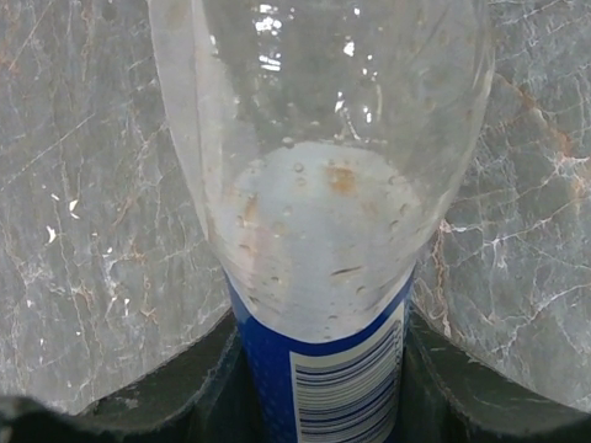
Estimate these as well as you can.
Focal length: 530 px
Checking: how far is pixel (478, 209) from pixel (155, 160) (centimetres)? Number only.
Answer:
17.3
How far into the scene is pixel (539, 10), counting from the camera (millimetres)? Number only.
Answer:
198
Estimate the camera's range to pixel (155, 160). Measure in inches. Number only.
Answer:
11.5
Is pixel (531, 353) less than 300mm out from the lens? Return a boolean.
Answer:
True
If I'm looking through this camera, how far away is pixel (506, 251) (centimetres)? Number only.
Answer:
19.7
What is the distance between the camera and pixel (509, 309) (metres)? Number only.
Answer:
0.195
